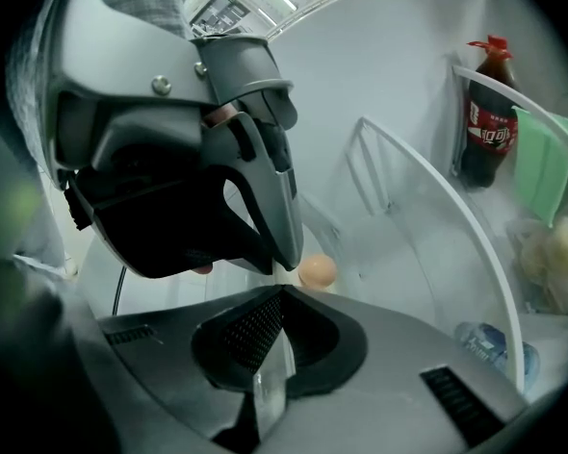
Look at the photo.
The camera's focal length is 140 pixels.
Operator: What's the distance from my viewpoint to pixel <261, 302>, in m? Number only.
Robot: 0.068
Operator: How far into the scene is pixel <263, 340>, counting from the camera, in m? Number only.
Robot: 0.069
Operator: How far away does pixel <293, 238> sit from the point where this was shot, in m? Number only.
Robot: 0.109
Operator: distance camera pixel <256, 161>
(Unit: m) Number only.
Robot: 0.084
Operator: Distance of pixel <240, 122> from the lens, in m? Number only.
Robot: 0.071
